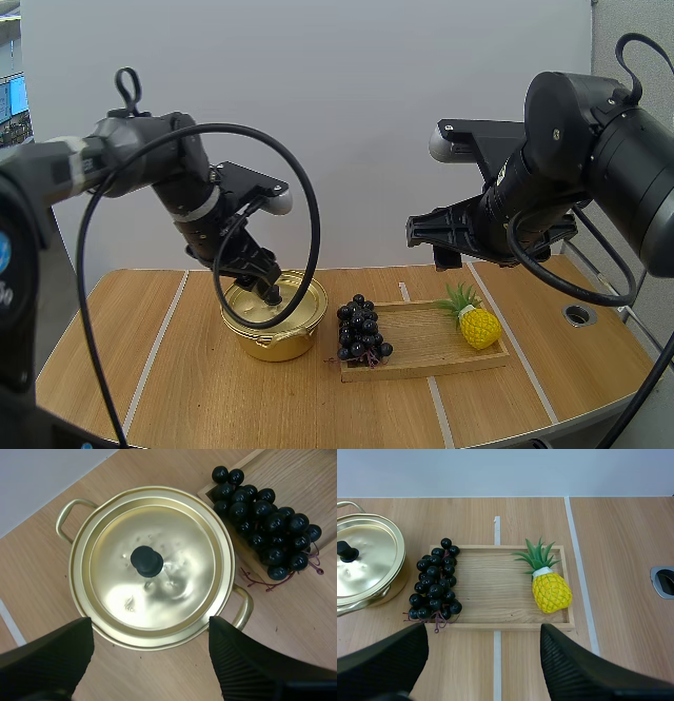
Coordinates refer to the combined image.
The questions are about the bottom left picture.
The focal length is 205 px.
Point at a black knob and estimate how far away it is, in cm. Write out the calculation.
Position in the image: (147, 561)
Opposite edges: (137, 571), (156, 552)
Apparent size = √((156 - 137)² + (571 - 552)²) = 27 px
Real size ≈ 2.4 cm
Distance = focal length · real size / apparent size = 205 · 2.4 / 27 = 18.2 cm
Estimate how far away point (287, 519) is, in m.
0.207
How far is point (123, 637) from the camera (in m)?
0.201
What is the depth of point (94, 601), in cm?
21.2
